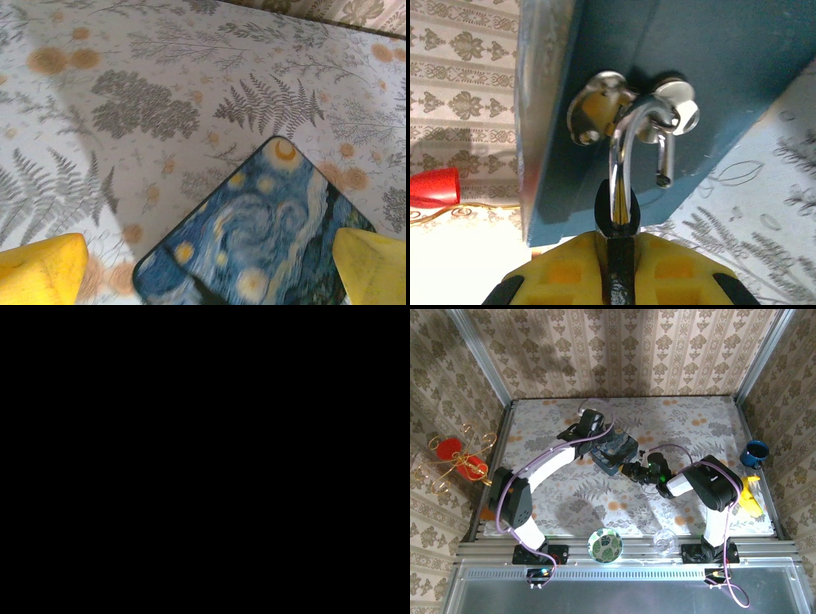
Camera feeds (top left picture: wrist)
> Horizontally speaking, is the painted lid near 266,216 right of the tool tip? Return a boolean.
True
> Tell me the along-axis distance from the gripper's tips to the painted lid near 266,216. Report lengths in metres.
Approximately 0.086 m.
